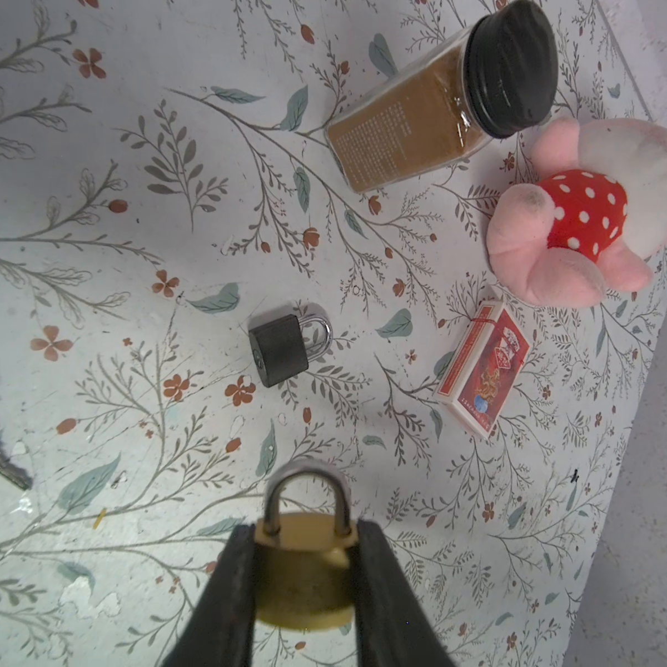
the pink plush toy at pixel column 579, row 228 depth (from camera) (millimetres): 262
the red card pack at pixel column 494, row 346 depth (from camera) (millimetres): 295
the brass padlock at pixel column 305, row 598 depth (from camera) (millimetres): 71
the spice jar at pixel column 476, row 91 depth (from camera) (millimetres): 144
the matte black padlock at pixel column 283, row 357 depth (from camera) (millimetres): 210
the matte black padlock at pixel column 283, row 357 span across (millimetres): 32
